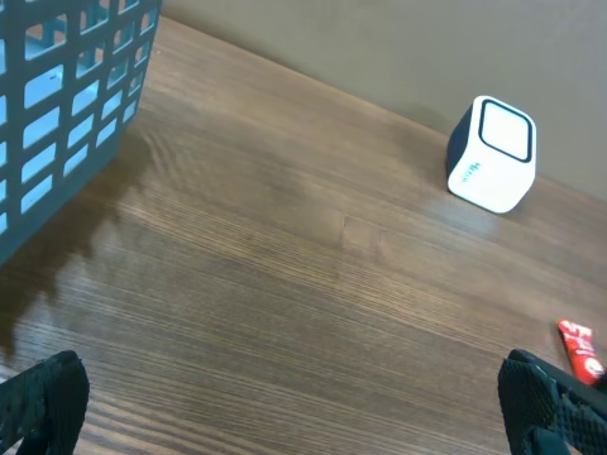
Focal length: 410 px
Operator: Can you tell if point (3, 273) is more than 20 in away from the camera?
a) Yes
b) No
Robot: b) No
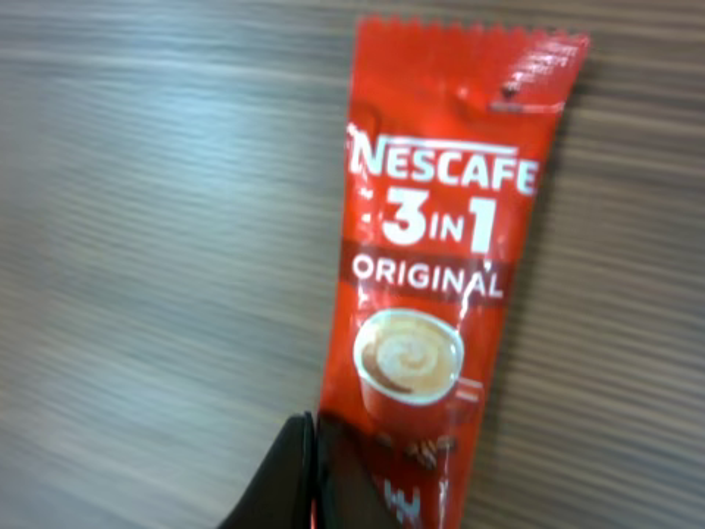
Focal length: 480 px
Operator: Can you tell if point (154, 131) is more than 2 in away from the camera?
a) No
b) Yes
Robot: b) Yes
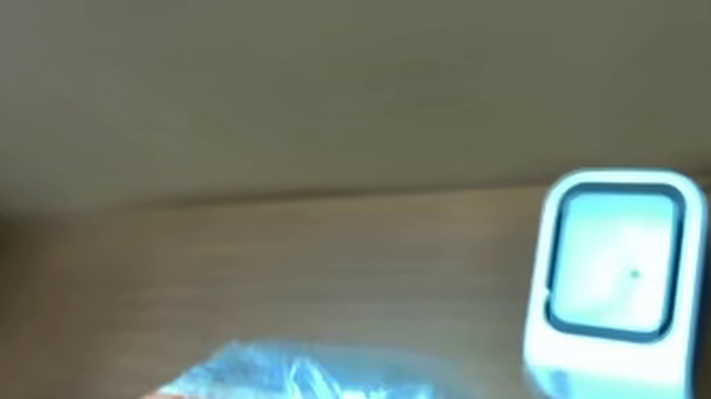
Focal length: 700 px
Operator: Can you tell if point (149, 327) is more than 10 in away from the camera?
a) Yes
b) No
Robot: a) Yes
